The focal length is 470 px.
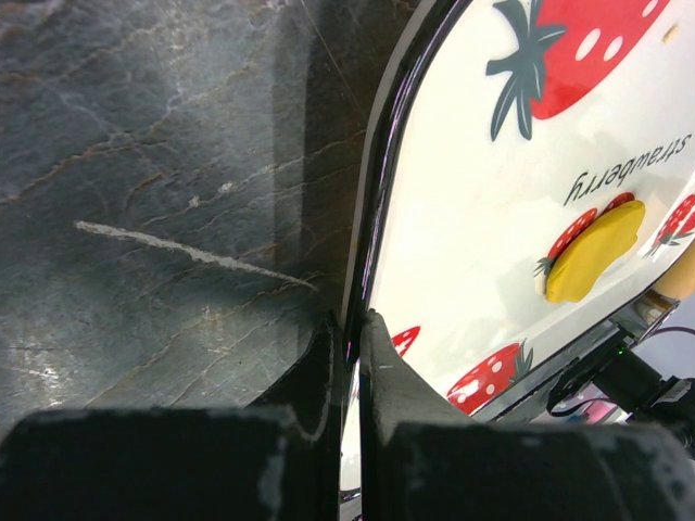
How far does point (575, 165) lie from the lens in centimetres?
18.3

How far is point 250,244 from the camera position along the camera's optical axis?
0.111 m

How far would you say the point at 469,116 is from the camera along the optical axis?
12.5cm

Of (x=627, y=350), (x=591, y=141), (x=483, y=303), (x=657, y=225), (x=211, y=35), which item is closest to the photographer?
(x=211, y=35)

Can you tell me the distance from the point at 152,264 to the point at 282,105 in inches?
1.66

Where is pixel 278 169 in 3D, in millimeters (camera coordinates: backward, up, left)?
(-102, 19, 15)

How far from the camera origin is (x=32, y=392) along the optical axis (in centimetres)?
10.1

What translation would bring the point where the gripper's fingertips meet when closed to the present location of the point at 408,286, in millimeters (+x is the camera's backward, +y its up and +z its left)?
(-16, 10, -20)

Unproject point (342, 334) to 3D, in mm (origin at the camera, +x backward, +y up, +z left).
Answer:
(-121, -19, 1)

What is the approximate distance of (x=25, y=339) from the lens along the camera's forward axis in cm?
9.2

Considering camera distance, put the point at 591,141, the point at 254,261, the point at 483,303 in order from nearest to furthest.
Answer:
the point at 254,261
the point at 591,141
the point at 483,303

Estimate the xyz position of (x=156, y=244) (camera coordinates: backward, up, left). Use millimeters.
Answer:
(-96, 3, 39)

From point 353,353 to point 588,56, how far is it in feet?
0.374

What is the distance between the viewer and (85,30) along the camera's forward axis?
0.067m

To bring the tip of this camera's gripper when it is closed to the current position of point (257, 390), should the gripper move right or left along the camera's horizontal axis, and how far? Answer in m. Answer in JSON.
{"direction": "left", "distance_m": 0.031}

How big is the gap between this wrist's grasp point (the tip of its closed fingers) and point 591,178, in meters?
0.129

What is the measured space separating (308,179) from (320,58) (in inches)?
1.08

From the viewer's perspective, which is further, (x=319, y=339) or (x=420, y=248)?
(x=420, y=248)

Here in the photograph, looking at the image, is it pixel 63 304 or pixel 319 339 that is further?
pixel 319 339

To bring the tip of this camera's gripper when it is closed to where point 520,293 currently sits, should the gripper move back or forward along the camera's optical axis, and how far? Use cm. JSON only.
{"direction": "forward", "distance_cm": 9.4}

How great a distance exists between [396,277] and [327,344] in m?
0.052

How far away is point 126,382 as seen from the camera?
11.6 centimetres

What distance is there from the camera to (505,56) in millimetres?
117

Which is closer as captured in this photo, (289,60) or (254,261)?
(289,60)

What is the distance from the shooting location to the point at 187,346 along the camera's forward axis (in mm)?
121

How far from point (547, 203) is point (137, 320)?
0.521 feet
